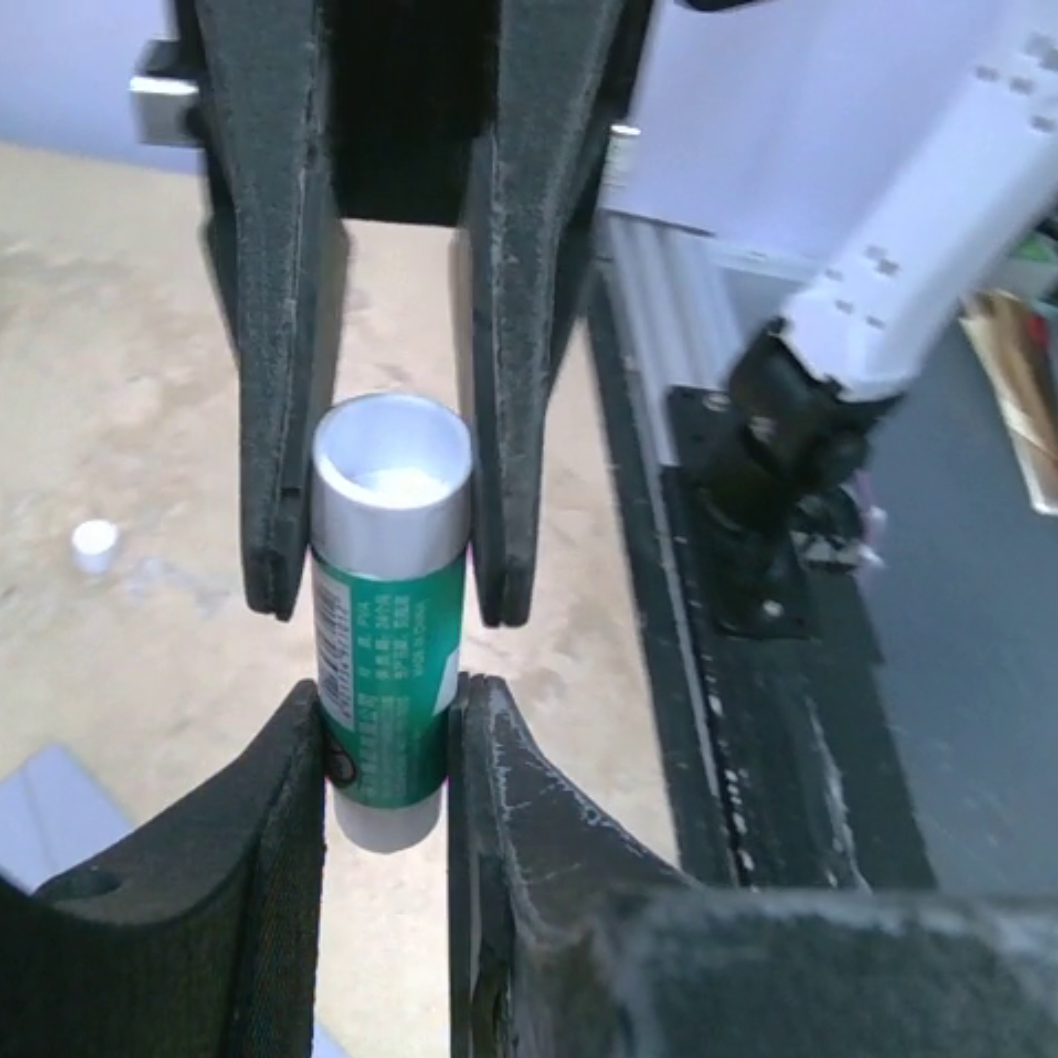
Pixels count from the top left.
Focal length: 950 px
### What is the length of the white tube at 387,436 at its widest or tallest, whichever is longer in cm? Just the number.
5.2

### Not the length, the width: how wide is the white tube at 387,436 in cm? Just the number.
1.8

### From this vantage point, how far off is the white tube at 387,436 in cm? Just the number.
10.3

